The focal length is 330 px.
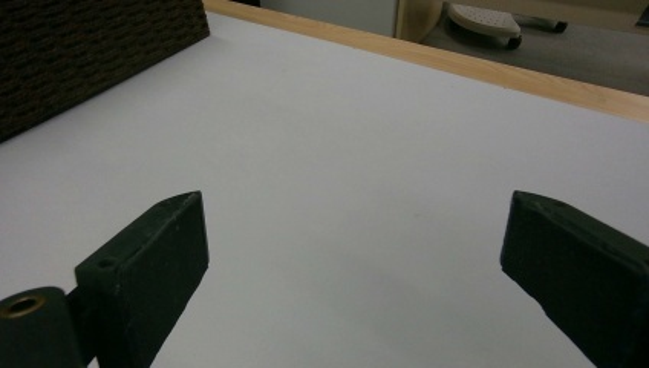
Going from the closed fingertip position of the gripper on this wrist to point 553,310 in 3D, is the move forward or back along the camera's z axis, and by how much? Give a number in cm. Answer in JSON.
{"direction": "back", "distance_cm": 2.8}

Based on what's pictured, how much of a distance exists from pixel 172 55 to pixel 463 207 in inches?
16.67

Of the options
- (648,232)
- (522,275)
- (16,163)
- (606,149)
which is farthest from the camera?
(16,163)

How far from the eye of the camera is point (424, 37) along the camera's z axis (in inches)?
65.26

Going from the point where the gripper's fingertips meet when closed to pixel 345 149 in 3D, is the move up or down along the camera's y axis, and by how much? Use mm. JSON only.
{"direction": "up", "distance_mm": 42}

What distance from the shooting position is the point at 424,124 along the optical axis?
33.3 centimetres

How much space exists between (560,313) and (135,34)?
487mm

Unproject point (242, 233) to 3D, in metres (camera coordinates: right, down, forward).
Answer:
(-0.062, 0.038, 0.256)

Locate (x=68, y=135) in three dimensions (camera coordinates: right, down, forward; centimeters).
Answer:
(-27.0, -5.2, 34.9)

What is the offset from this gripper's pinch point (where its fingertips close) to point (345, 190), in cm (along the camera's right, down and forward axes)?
(0.9, -0.3, 16.7)

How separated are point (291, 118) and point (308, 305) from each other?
0.201 m

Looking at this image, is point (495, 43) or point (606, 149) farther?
point (495, 43)

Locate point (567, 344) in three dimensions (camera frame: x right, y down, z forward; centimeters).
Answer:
(14.2, 9.3, 19.2)

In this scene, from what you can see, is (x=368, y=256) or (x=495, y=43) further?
(x=495, y=43)

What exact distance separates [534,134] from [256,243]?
27.7 cm

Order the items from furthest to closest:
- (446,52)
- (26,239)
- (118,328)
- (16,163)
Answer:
(446,52), (16,163), (26,239), (118,328)

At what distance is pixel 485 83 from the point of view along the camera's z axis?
0.377 m

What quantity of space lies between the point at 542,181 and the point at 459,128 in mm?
88

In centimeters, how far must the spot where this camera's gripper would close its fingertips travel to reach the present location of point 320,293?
12.6

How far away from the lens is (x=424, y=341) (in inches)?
7.76

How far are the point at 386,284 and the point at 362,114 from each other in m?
0.190

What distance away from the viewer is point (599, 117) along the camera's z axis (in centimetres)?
32.8

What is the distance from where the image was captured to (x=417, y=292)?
218 millimetres

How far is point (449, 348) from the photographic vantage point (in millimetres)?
193

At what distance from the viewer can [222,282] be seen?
229 mm

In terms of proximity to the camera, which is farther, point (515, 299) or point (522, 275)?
point (515, 299)

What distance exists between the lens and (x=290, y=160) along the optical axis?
0.308 m
